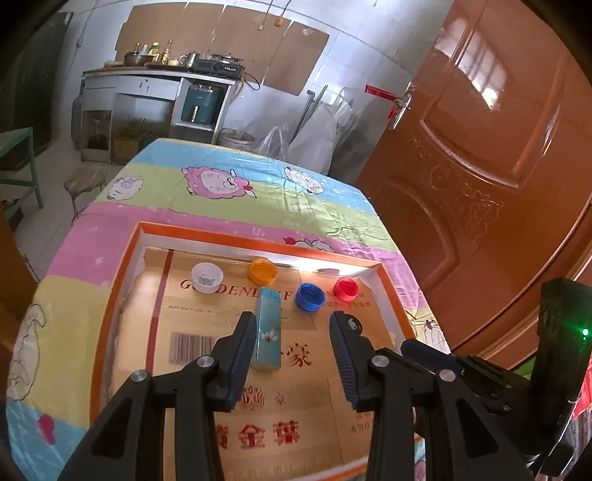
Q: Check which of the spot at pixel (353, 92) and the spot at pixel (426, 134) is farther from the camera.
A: the spot at pixel (353, 92)
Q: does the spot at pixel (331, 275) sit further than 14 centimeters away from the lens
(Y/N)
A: Y
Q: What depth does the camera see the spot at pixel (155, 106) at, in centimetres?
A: 130.8 centimeters
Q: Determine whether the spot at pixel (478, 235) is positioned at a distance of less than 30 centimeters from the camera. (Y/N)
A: N
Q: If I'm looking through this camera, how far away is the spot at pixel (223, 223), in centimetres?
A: 28.9 centimeters
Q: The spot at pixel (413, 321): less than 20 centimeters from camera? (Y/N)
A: N
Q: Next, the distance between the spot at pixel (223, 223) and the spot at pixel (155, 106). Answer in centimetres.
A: 175.2 centimeters
